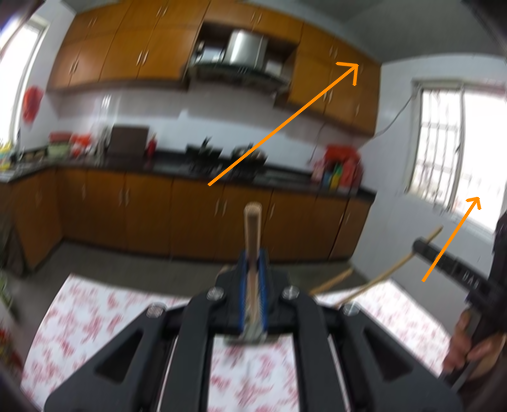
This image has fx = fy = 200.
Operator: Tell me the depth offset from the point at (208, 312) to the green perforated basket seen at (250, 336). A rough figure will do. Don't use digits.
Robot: twenty-nine centimetres
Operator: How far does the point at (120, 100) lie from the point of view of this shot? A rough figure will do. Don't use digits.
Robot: one hundred forty-three centimetres
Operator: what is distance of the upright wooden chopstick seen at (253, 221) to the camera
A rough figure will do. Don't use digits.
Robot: ten centimetres
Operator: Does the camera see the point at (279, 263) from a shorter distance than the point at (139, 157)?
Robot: no
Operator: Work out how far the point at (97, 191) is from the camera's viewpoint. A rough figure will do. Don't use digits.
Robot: one hundred sixteen centimetres
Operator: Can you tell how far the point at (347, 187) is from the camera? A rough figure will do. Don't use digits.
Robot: one hundred ninety-two centimetres
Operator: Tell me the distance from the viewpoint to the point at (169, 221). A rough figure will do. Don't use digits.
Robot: one hundred forty centimetres
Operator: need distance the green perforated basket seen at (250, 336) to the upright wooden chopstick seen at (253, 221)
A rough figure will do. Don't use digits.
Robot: thirty-six centimetres
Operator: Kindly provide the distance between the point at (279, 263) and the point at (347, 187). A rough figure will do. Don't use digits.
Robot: one hundred seven centimetres
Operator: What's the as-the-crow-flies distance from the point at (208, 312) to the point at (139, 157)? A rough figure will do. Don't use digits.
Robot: one hundred eighty-seven centimetres
